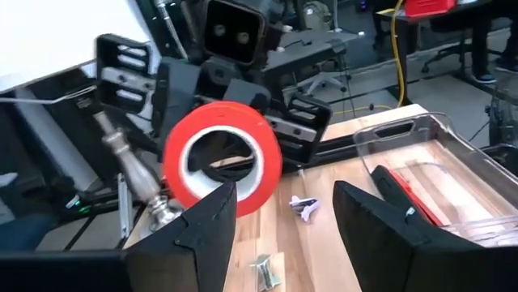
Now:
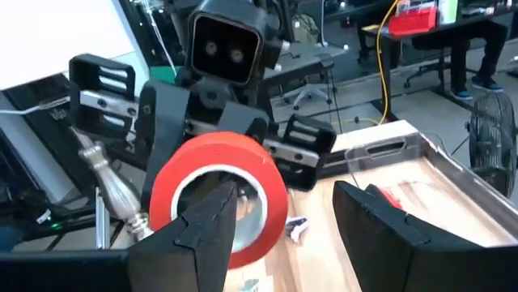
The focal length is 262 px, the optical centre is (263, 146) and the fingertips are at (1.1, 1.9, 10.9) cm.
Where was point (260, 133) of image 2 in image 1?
[262, 108]
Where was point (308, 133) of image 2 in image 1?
[308, 111]
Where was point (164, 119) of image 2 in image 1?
[177, 91]
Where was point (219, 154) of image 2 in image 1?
[223, 116]
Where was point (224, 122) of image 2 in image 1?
[229, 96]
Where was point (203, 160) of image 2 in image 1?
[208, 120]
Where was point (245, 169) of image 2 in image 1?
[245, 130]
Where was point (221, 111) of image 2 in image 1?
[226, 87]
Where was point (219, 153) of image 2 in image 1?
[223, 115]
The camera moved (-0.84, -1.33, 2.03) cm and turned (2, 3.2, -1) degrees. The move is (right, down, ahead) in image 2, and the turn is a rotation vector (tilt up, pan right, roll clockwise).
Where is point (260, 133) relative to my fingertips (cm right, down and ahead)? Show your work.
In image 1: (262, 108)
Lens distortion: small
With the camera's turn undone = (262, 108) rotated by (-2, -3.2, 1) degrees = (248, 117)
Shift in y = 117 - 133 = -16 px
Pixels from centre = 117 - 146 = -29 px
Depth = (focal length * move down - pixels from centre * move ahead) / shift = (262 * (-1.33) - (-29) * 2.03) / (-16) = (-348.46 - (-58.87)) / (-16) = -289.59 / (-16) = 18.1 cm
Right of the camera = (x - centre x) * depth / focal length = (260 - 263) * 18.1 / 262 = -0.2 cm
Down from the camera = (y - centre y) * depth / focal length = (133 - 146) * 18.1 / 262 = -0.9 cm
Offset = (right, down, depth) - fingertips = (-0.2, -0.9, 18.1) - (1.1, 1.9, 10.9) = (-1.3, -2.8, 7.2) cm
Between the fingers? no
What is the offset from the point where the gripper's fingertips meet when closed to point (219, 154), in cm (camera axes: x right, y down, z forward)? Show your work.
In image 1: (223, 116)
Lens distortion: small
With the camera's turn undone = (223, 116) rotated by (-2, -3.2, 1) degrees = (209, 124)
Shift in y = 124 - 154 = -30 px
Pixels from centre = 124 - 146 = -22 px
Depth = (focal length * move down - pixels from centre * move ahead) / shift = (262 * (-1.33) - (-22) * 2.03) / (-30) = (-348.46 - (-44.66)) / (-30) = -303.8 / (-30) = 10.1 cm
Right of the camera = (x - centre x) * depth / focal length = (219 - 263) * 10.1 / 262 = -1.7 cm
Down from the camera = (y - centre y) * depth / focal length = (154 - 146) * 10.1 / 262 = 0.3 cm
Offset = (right, down, depth) - fingertips = (-1.7, 0.3, 10.1) - (1.1, 1.9, 10.9) = (-2.8, -1.6, -0.8) cm
Between the fingers? maybe
